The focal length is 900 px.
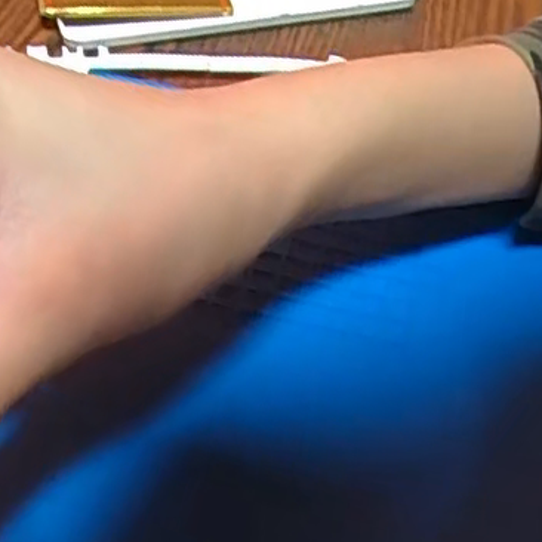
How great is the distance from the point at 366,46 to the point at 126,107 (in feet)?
0.646

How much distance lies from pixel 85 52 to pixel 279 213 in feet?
0.532

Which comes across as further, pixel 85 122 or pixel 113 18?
pixel 113 18

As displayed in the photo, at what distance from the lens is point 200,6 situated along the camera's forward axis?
1.151 feet

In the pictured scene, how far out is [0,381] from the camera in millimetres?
157

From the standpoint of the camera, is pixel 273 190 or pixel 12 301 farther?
pixel 273 190

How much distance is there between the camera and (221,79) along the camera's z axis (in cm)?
32.6

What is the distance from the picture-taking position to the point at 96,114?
0.175m

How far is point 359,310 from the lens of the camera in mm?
254

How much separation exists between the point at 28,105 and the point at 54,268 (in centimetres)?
3.1

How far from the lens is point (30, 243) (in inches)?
6.44

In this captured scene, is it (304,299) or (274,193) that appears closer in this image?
(274,193)

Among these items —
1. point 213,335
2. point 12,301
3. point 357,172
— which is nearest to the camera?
point 12,301

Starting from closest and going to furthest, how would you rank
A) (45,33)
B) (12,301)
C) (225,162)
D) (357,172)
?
1. (12,301)
2. (225,162)
3. (357,172)
4. (45,33)

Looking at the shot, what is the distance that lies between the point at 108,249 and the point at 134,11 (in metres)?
0.202

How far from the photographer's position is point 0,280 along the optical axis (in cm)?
16.3

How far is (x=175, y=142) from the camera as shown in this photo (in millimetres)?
180

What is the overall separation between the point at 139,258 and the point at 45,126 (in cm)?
3.0

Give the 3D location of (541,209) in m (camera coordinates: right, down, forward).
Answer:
(0.077, -0.017, 0.253)

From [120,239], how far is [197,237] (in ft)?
0.057

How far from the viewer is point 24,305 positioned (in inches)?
6.33

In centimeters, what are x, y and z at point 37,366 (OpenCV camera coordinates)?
(-4.2, 1.7, 16.1)

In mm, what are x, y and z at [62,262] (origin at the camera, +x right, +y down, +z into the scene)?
(-38, -1, 163)
